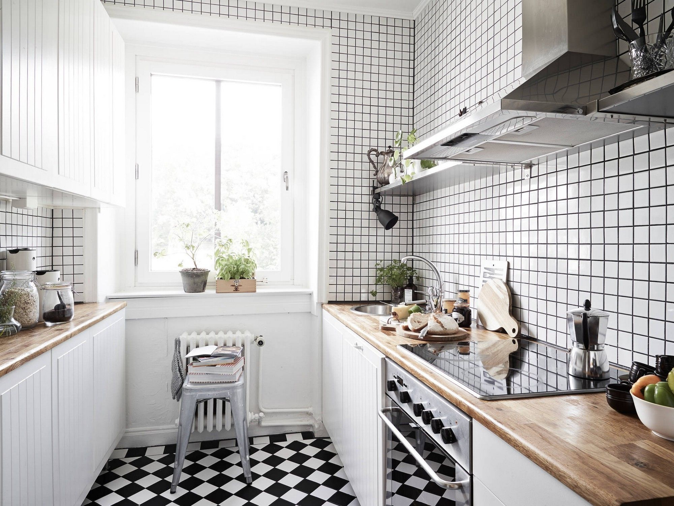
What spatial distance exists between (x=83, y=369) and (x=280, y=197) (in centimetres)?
162

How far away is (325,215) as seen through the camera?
2672mm

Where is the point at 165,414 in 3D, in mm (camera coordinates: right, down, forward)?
(-1064, 1002, 2643)

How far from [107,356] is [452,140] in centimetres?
200

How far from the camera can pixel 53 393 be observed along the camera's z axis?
156 cm

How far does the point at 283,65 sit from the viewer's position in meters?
3.00

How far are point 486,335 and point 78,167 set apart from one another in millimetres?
1854

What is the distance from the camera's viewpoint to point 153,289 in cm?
282

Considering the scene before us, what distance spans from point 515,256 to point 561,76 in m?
0.77

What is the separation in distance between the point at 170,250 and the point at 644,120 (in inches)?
103

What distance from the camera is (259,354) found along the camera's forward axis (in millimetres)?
2799

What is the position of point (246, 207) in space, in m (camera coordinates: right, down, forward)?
(-0.63, -0.31, 2.96)

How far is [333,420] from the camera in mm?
2457

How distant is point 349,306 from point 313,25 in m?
1.77

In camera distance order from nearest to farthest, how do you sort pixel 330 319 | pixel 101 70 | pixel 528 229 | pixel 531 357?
1. pixel 531 357
2. pixel 528 229
3. pixel 101 70
4. pixel 330 319

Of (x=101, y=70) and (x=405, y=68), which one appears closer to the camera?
(x=101, y=70)

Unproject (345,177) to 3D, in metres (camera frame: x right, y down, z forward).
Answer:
(0.05, -0.48, 2.70)

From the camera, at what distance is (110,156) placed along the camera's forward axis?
2271mm

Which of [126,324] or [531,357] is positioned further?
[126,324]

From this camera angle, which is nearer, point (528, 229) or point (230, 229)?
point (528, 229)

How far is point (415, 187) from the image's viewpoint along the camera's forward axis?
2.41 metres

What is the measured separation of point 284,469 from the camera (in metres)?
2.35

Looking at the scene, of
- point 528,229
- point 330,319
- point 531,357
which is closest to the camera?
point 531,357
